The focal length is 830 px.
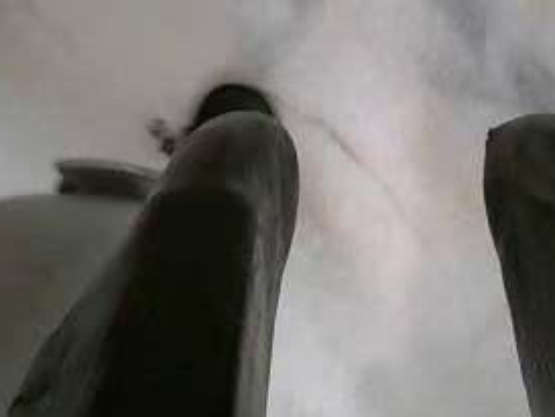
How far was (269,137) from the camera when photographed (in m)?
0.096

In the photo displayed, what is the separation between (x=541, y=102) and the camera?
67.4 centimetres

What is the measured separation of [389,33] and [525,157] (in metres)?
0.584

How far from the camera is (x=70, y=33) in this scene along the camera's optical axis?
628mm

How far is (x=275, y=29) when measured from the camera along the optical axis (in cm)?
64.2

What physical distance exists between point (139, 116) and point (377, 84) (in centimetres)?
19.1

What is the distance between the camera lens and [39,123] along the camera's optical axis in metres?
0.641

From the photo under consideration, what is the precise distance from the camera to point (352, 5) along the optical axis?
643mm

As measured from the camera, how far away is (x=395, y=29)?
2.133 feet

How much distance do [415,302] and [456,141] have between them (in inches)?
5.51

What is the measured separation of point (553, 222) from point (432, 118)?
60.7 centimetres

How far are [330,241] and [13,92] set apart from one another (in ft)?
0.898

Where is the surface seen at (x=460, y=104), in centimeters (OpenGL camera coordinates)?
(15.1, 8.8, -66.8)

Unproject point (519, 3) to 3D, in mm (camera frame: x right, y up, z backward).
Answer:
(201, 172, -653)

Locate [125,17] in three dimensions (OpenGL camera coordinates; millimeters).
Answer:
(-119, 150, -629)

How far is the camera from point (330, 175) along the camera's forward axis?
2.201ft

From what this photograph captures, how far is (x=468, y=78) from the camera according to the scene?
2.178 feet
